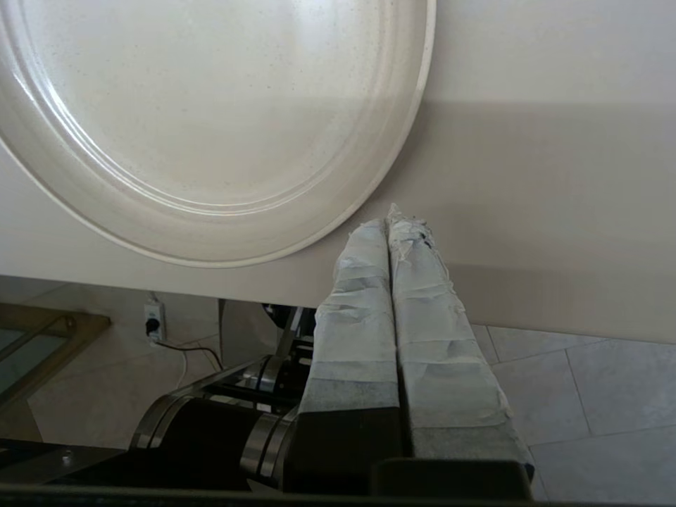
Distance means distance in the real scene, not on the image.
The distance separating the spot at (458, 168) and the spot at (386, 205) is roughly 3 centimetres.
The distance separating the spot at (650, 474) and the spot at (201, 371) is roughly 149 centimetres.
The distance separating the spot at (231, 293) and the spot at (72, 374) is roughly 195 centimetres.
